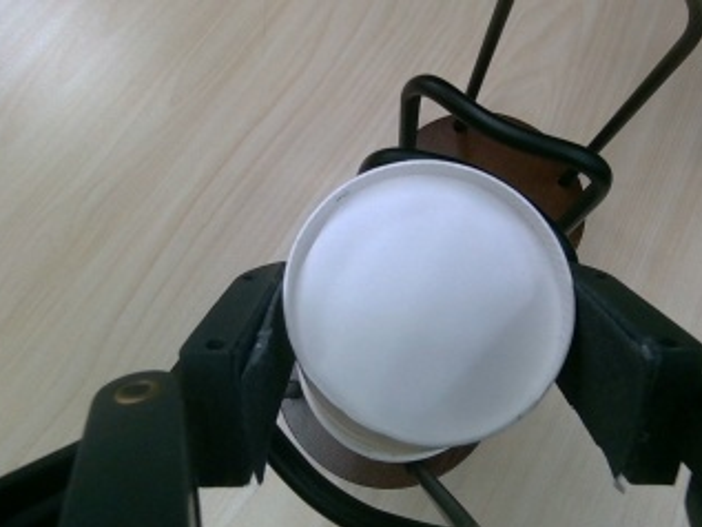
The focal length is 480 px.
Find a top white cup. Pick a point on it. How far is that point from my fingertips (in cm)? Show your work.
Where the fingertips would meet: at (415, 298), depth ≈ 11.4 cm
Top white cup: at (428, 297), depth ≈ 8.4 cm
Ahead = object depth − fingertip depth = 8.4 − 11.4 = -3.0 cm
Right of the fingertips ≈ 0.0 cm
Down from the fingertips ≈ -0.2 cm
Distance = √(ahead² + right² + down²) = √((-3.0)² + 0.0² + (-0.2)²) = 3.0 cm
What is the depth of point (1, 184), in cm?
26.2
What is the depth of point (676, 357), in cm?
6.7
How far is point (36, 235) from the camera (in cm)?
25.4
